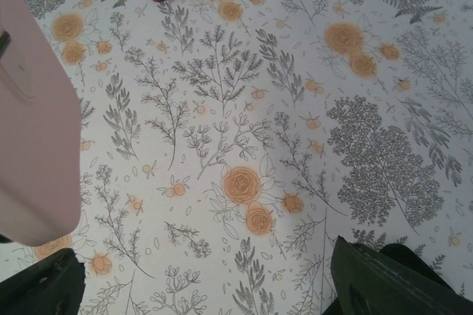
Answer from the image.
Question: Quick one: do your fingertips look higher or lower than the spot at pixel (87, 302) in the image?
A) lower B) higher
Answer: B

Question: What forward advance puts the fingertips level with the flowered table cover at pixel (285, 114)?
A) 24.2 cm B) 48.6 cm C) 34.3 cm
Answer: A

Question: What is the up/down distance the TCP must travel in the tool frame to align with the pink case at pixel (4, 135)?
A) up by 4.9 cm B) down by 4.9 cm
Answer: A

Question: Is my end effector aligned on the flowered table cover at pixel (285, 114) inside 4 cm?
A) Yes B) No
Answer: B

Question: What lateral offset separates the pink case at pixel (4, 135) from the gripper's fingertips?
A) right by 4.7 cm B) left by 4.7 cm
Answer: B

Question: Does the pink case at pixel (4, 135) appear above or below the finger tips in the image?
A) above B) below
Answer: A

